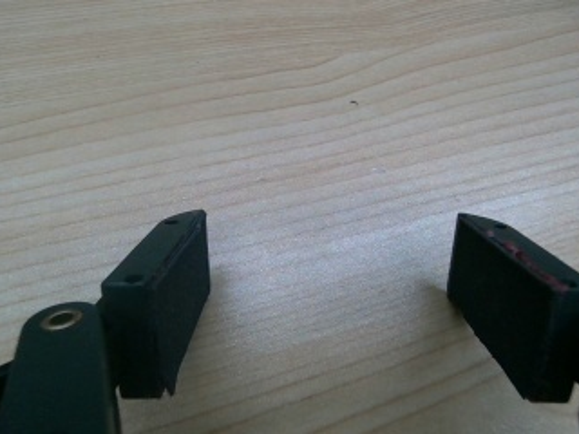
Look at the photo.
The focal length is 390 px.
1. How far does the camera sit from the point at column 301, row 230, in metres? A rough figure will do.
about 0.12 metres
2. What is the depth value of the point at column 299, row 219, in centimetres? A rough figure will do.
about 12 centimetres
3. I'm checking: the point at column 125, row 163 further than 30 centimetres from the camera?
no
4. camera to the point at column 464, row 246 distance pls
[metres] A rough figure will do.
about 0.09 metres
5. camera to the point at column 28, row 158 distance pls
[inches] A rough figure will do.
about 5 inches
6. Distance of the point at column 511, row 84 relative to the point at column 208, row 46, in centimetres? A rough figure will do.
about 12 centimetres
